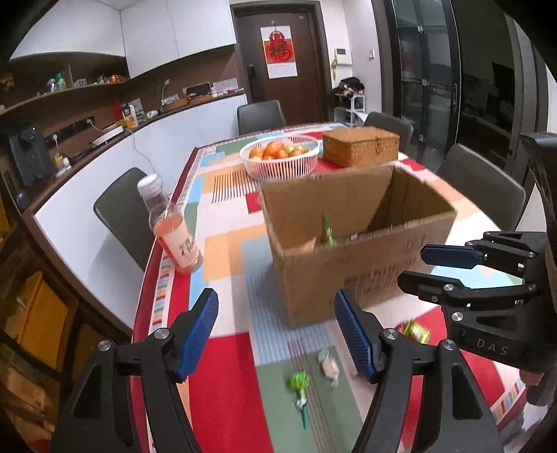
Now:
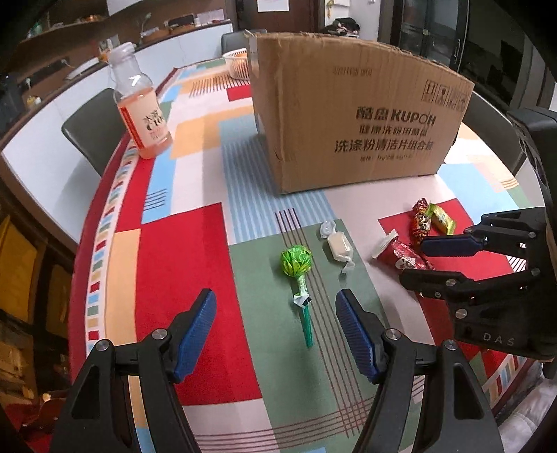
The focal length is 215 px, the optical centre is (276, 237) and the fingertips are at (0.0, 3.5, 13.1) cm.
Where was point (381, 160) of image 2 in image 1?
[369, 297]
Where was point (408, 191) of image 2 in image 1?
[393, 310]
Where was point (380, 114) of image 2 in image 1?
[364, 276]
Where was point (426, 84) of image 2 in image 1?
[405, 243]
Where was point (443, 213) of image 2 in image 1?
[420, 328]
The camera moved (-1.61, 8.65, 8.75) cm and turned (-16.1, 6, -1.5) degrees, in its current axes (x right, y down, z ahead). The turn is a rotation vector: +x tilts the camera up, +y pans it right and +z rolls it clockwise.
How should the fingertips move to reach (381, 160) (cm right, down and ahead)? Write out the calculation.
Match in image 1: (369, 297)
Lens distortion: too large to triangulate
Estimated depth ~ 19.2 cm
Right of the camera ~ 10.9 cm
Down from the camera ~ -7.9 cm
From the fingertips = (right, down, depth) - fingertips = (10.9, -7.9, 19.2) - (0.0, 3.5, 13.1) = (10.9, -11.4, 6.1) cm
Would closing now pinch that exact spot? no
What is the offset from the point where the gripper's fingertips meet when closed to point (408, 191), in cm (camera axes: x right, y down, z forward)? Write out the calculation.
Match in image 1: (393, 310)
Lens distortion: too large to triangulate
Estimated depth ~ 21.7 cm
Right of the camera ~ 15.7 cm
Down from the camera ~ -5.5 cm
From the fingertips = (right, down, depth) - fingertips = (15.7, -5.5, 21.7) - (0.0, 3.5, 13.1) = (15.7, -9.0, 8.6) cm
Would closing now pinch that exact spot? no
